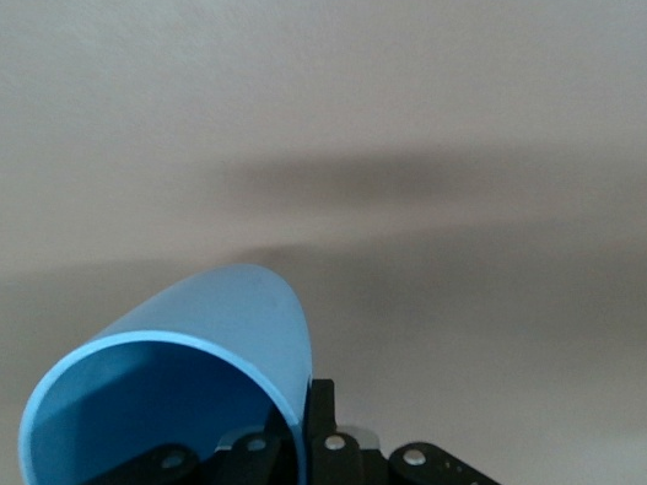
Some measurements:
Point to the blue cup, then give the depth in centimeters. (173, 376), 21.0cm
